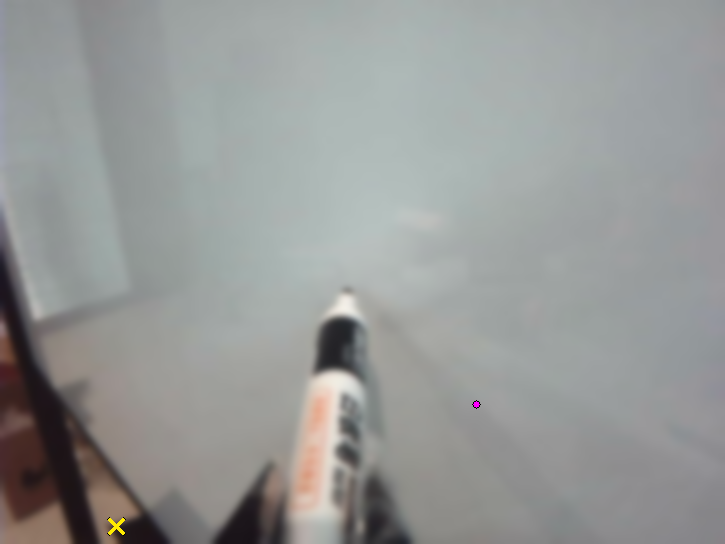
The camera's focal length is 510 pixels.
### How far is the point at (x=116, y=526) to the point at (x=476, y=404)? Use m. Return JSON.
{"value_m": 0.519}

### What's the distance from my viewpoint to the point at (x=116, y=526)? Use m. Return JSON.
{"value_m": 0.538}

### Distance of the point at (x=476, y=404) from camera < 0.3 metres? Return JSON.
{"value": true}

